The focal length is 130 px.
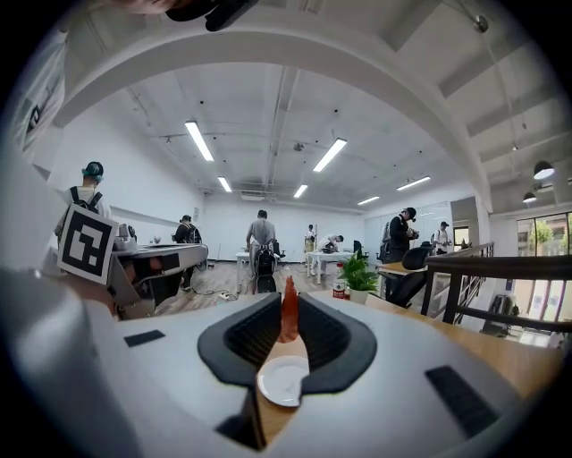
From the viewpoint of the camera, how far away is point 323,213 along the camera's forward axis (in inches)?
253.02

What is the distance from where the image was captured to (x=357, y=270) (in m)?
0.676

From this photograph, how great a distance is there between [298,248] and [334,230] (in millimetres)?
1961

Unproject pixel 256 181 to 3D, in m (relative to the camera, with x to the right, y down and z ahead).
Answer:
(-1.384, -1.893, 5.217)

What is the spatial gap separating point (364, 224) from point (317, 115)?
5781 mm

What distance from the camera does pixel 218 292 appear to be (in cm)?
248.1

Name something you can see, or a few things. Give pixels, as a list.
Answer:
- walls (161, 193)
- shrimp (289, 311)

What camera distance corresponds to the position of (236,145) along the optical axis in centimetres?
309.0

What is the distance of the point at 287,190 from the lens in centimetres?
589.5

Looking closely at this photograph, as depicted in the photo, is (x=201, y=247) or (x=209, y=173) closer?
(x=201, y=247)

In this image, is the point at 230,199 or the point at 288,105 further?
the point at 230,199

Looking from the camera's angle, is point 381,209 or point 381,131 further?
point 381,209

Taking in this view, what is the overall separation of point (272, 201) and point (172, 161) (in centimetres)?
416.0

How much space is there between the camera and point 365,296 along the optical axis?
0.626m

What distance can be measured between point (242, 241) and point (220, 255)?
1182mm

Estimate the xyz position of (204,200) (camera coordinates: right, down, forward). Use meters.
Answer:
(-3.973, -1.258, 5.585)

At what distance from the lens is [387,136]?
101.15 inches

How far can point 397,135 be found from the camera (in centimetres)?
243.7
